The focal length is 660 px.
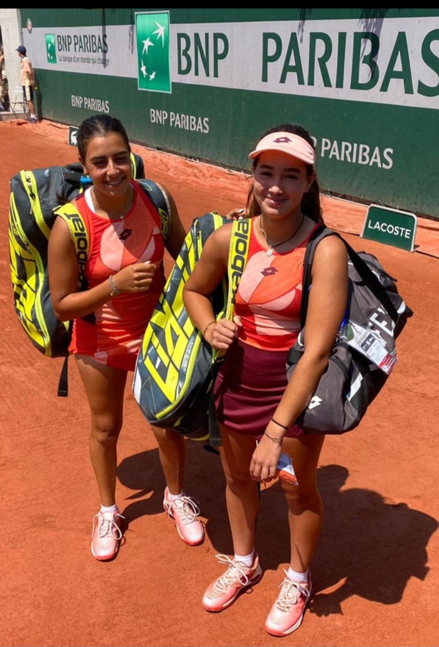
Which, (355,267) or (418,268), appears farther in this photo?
(418,268)

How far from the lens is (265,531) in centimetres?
366

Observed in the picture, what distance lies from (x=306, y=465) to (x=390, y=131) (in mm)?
7436

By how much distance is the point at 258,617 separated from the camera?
3045 mm

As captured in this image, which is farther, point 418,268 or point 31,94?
point 31,94

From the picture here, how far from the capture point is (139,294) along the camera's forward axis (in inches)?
124

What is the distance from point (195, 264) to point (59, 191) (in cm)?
83

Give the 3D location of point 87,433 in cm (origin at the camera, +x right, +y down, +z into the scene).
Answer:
(-92, 76, 457)

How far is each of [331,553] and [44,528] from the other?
1.58 metres

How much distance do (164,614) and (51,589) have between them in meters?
0.60

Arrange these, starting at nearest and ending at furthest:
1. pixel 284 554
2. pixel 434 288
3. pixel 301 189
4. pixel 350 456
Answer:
pixel 301 189
pixel 284 554
pixel 350 456
pixel 434 288

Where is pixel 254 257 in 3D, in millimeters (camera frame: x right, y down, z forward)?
(134, -252, 2506)

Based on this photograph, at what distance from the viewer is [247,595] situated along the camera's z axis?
3.18 metres

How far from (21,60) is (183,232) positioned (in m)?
18.5

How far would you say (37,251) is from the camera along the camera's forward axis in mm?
3205

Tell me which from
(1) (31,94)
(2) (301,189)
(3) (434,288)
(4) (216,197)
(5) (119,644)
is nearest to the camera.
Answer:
(2) (301,189)

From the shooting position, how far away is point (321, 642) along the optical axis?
2896 mm

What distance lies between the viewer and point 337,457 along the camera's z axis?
14.0ft

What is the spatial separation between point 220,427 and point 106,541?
1.17 metres

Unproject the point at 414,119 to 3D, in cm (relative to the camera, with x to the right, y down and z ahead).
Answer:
(258, -270, 869)

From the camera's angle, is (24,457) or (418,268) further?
(418,268)

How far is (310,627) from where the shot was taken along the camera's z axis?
2979mm

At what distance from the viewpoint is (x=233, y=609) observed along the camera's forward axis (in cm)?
311
